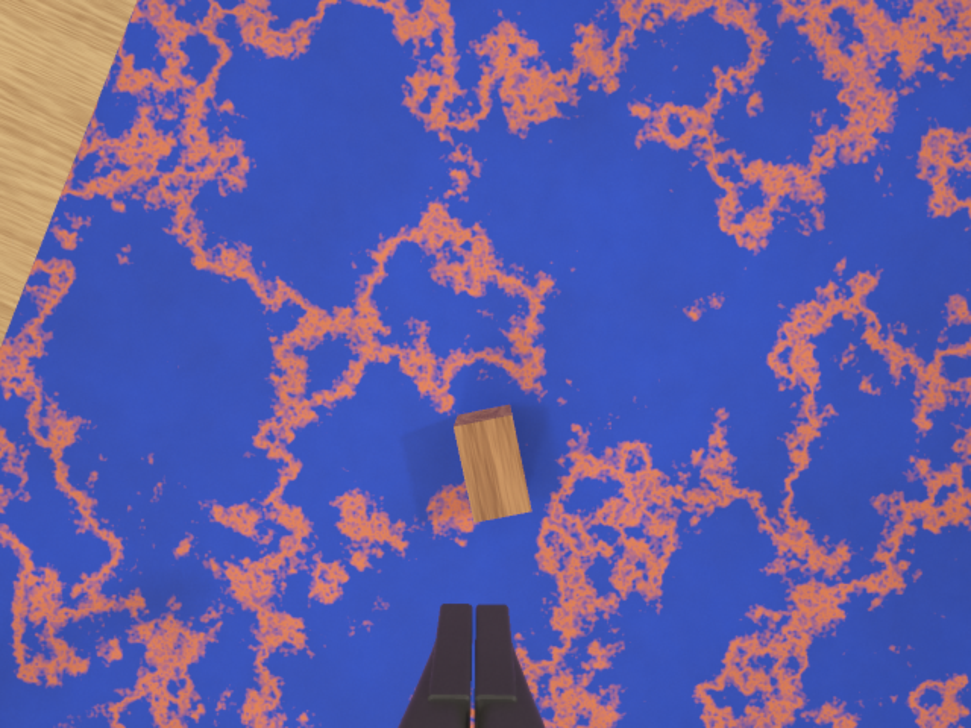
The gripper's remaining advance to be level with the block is 122 mm.
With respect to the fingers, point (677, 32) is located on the right.
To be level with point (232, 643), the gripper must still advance 158 mm.
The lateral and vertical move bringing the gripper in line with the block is 7 mm to the right and 13 mm up.
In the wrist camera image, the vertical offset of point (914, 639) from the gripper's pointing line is 81 mm down.
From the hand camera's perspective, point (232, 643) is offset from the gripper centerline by 85 mm down.
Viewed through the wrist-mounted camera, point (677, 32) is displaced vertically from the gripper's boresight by 203 mm up.
